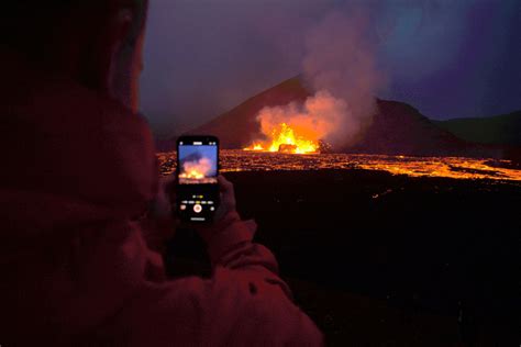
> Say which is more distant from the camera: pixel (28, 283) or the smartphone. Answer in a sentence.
It would be the smartphone.
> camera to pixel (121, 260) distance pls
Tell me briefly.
Roughly 42.1 centimetres from the viewpoint.
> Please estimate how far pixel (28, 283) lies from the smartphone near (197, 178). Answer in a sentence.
It comes to 38.0 centimetres.
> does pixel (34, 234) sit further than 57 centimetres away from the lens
nope
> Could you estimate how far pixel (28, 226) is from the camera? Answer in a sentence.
It's about 38.7 centimetres away.
